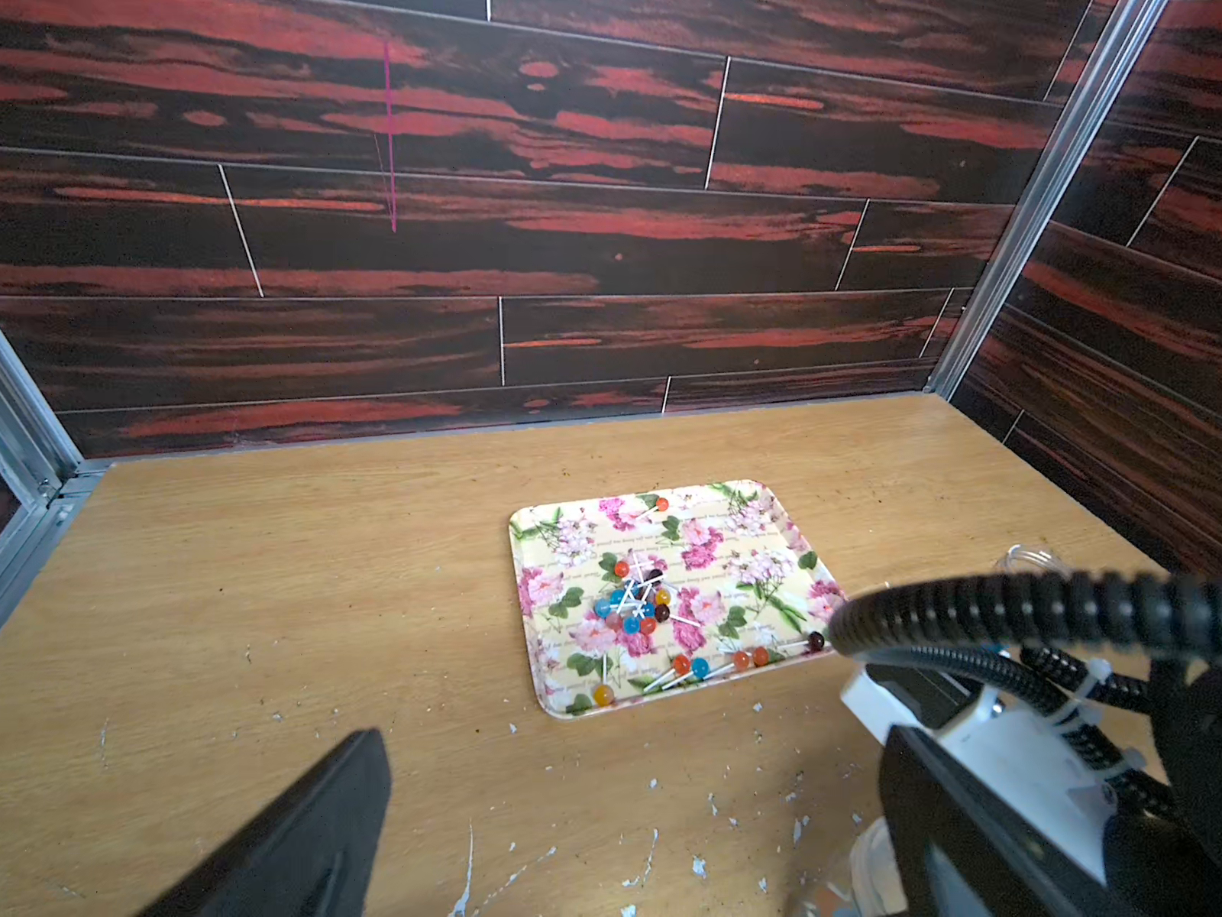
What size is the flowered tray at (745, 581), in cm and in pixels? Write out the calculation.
True size ~ 29.4 cm
Edge pixels: (523, 616), (828, 571)
Size in pixels = sqrt((828 - 523)**2 + (616 - 571)**2) = 308 px
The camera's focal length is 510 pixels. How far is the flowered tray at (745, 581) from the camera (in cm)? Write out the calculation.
Distance = focal length * true size / size in pixels = 510 * 29.4 / 308 = 48.7 cm
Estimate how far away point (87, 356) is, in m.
0.466
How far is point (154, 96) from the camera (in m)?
0.381
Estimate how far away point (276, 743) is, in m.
0.346
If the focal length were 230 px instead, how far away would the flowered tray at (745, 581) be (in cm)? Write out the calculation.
Distance = focal length * true size / size in pixels = 230 * 29.4 / 308 = 22.0 cm
